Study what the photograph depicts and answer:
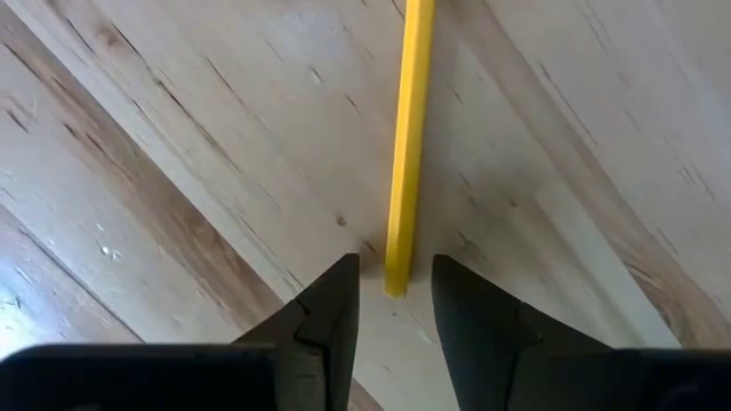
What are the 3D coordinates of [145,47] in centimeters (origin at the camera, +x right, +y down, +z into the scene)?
(-6.1, -4.4, 10.0)

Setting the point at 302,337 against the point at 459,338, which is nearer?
the point at 302,337

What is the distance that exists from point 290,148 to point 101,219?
0.204ft

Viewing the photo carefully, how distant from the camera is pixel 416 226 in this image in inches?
4.31

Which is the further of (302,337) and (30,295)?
(30,295)

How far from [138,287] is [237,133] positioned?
0.058 metres

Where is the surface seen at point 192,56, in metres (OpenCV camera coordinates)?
(-0.048, -0.042, 0.100)

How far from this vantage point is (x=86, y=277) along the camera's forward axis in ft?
0.375

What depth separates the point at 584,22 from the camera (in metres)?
0.097

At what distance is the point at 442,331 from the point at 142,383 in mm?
74

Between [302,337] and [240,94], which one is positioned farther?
[240,94]

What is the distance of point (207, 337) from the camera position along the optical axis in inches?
4.64

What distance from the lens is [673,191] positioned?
106 millimetres

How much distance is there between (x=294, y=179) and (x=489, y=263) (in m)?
0.063

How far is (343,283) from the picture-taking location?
0.084 metres

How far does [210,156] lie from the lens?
0.106m

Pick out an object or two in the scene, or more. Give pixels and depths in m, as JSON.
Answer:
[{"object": "yellow pencil", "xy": [406, 137], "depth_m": 0.100}]

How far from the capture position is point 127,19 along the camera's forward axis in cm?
9.8
